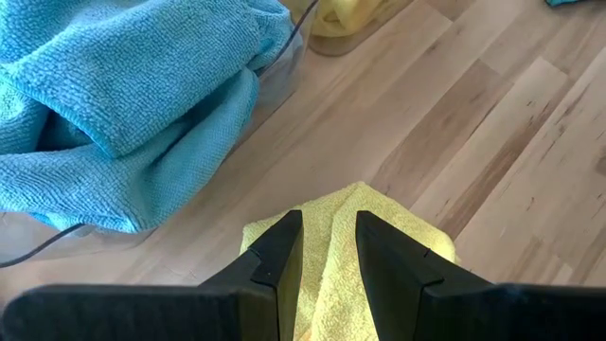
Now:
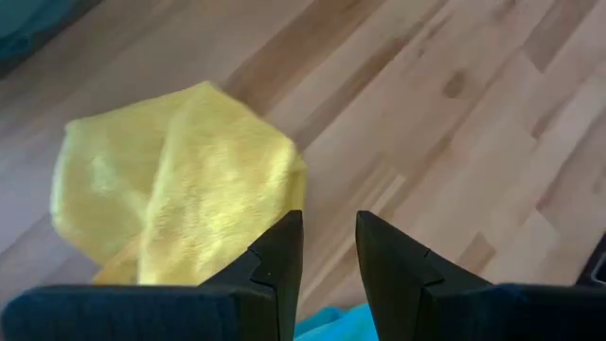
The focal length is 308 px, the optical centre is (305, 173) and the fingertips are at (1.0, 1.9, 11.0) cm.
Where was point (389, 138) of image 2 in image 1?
[543, 224]
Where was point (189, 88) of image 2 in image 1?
[345, 188]
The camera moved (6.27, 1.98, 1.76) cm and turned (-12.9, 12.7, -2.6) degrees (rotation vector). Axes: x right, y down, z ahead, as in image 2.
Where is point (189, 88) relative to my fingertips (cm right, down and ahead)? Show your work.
In image 1: (345, 188)
Lens distortion: small
Corrected for the turn = (345, 188) rotated by (12.9, -12.7, 2.6) degrees = (277, 118)
Parallax in x = 277 - 189 = 88 px
Pixels from centre = 277 - 305 = -28 px
Depth = (focal length * move right - pixels from centre * move ahead) / parallax = (308 * 6.27 - (-28) * 1.76) / 88 = (1931.16 - (-49.28)) / 88 = 1980.44 / 88 = 22.5 cm
Right of the camera = (x - centre x) * depth / focal length = (189 - 305) * 22.5 / 308 = -8.5 cm
Down from the camera = (y - centre y) * depth / focal length = (88 - 173) * 22.5 / 308 = -6.2 cm
Offset = (right, down, depth) - fingertips = (-8.5, -6.2, 22.5) - (1.0, 1.9, 11.0) = (-9.5, -8.1, 11.5) cm
Between the fingers? no
